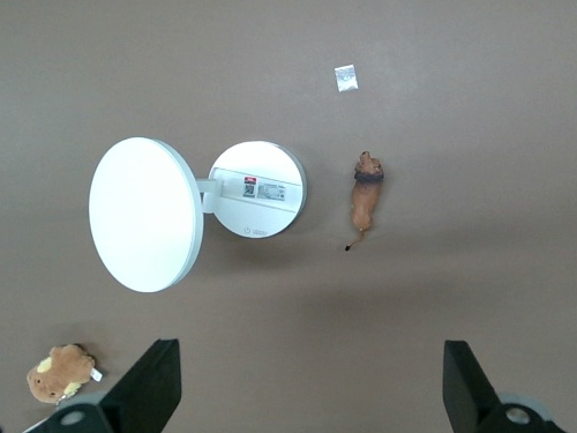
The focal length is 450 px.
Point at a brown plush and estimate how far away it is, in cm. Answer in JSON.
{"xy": [57, 378], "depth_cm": 58.3}
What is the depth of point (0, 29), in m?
0.584
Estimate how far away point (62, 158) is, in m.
0.593
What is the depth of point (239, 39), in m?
0.563
